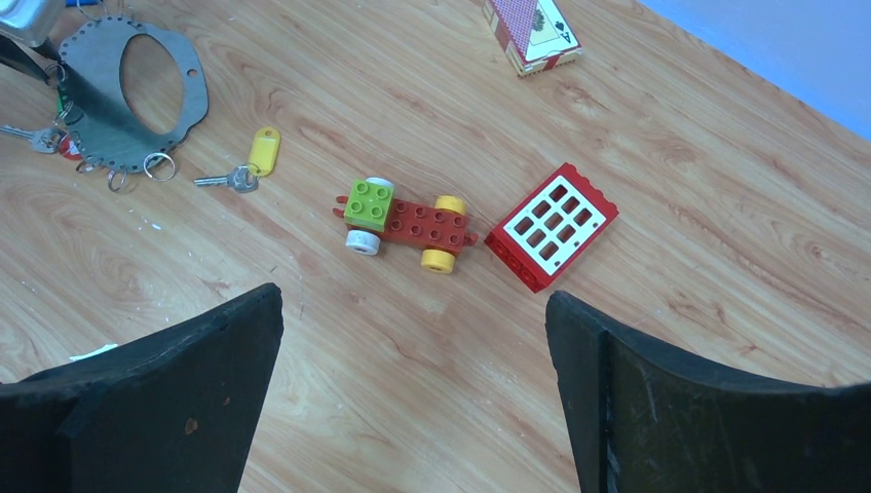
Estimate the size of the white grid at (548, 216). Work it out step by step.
Real span ~ 5.5 cm
Opposite edges: (531, 199), (578, 248)
Span in pixels = sqrt((578 - 531)**2 + (248 - 199)**2) = 68 px
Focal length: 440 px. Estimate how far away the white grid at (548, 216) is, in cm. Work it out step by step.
Distance = focal length * real span / span in pixels = 440 * 5.5 / 68 = 35.6 cm
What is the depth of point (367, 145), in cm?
40.5
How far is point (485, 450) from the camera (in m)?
0.34
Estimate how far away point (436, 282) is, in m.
0.38
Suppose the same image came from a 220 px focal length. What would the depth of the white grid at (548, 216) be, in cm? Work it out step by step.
Distance = focal length * real span / span in pixels = 220 * 5.5 / 68 = 17.8 cm
